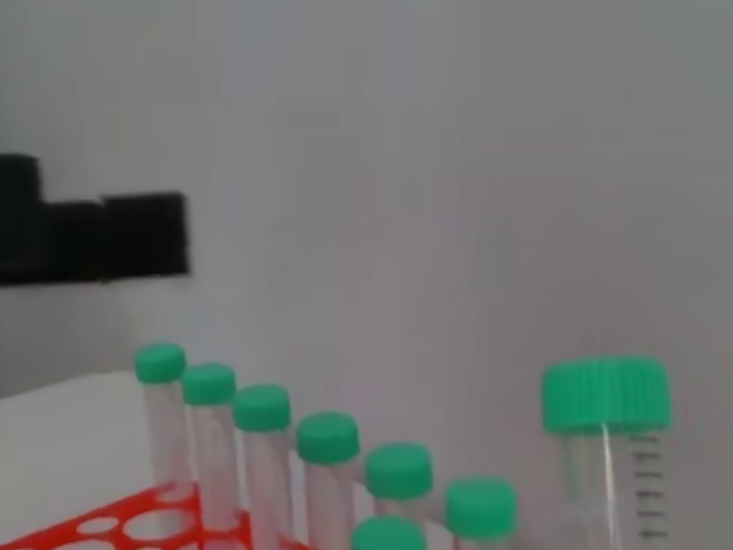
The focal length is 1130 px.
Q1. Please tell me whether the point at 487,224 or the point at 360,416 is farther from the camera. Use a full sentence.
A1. Looking at the point at 487,224 and the point at 360,416, the one further back is the point at 360,416.

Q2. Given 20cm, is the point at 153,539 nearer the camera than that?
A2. No.

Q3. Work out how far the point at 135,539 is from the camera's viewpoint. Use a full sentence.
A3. The point at 135,539 sits 43.6cm from the camera.

